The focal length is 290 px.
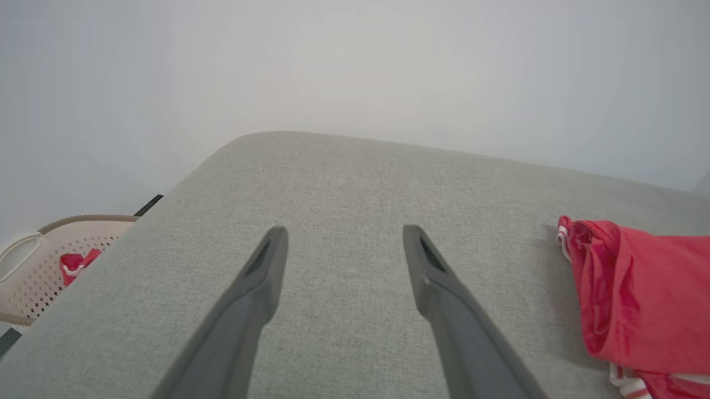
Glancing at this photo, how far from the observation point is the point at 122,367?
7.11 inches

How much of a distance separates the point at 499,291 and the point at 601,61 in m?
0.55

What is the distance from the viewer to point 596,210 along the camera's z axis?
1.097ft

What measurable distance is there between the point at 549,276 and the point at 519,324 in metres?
0.06

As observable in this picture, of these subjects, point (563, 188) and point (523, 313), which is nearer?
point (523, 313)

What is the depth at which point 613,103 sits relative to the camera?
558 mm

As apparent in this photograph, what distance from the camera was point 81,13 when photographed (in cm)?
51.0

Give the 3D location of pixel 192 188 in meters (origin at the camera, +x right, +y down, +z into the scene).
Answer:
(-0.195, -0.013, 0.340)

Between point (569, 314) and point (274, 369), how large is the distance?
225 mm

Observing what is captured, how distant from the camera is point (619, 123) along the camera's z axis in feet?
1.90

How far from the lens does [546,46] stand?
0.51 metres

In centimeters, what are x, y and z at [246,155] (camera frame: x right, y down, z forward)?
(-15.8, -6.4, 41.5)

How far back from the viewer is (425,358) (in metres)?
0.20

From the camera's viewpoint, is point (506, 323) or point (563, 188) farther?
point (563, 188)

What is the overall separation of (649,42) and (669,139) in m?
0.23

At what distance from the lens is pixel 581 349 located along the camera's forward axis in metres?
0.21

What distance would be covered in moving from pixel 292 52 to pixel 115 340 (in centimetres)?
53.8

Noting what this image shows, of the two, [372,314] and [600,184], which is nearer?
[372,314]

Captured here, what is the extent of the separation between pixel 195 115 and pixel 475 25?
63.0 centimetres

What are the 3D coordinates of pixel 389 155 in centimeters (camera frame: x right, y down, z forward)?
(4.8, -6.4, 42.2)

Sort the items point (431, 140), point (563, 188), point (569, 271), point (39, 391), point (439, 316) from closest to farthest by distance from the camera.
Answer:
1. point (439, 316)
2. point (39, 391)
3. point (569, 271)
4. point (563, 188)
5. point (431, 140)

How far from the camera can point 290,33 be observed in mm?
541

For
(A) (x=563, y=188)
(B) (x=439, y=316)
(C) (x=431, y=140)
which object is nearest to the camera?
(B) (x=439, y=316)
